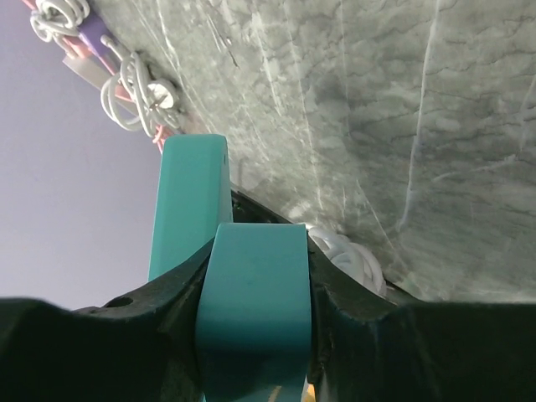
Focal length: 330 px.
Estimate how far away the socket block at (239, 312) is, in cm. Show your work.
True size ≈ 3.0 cm
Opposite edges: (197, 312), (311, 312)
Size in pixels = 311 − 197 = 114 px
Depth = focal length × true size ÷ size in pixels = 330 × 3.0 ÷ 114 = 8.7 cm
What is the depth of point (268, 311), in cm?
8.9
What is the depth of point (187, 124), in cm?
51.1
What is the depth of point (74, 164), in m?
0.683
